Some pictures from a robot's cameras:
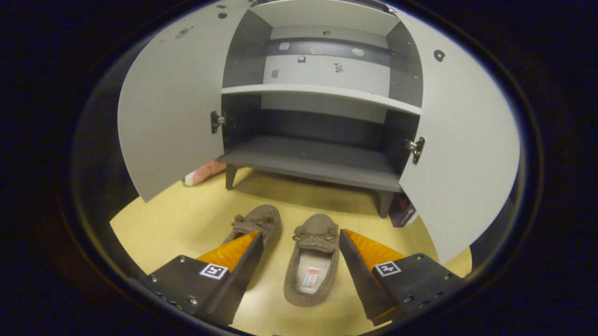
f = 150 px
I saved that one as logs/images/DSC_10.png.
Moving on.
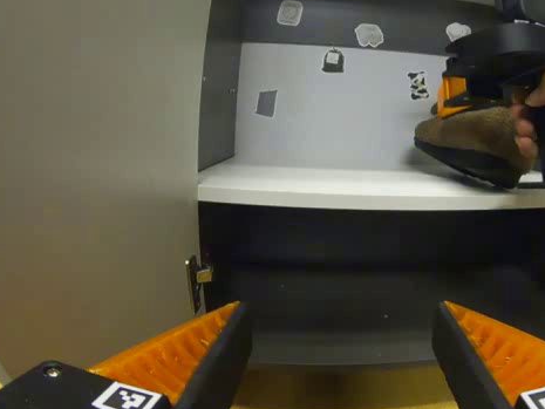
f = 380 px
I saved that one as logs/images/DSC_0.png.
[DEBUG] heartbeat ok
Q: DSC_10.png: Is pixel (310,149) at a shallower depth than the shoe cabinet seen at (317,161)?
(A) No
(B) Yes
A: A
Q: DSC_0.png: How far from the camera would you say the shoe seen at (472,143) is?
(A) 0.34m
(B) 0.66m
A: A
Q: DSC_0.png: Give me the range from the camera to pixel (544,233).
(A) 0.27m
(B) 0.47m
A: B
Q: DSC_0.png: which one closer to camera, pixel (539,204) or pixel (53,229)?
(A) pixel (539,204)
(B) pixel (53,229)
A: B
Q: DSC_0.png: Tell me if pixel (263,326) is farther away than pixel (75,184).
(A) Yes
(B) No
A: A
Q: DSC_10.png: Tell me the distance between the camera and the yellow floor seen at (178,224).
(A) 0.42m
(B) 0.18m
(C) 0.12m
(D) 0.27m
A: D
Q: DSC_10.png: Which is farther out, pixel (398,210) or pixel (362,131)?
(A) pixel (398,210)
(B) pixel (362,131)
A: B
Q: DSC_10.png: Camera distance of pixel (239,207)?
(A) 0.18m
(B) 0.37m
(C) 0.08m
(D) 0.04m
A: B
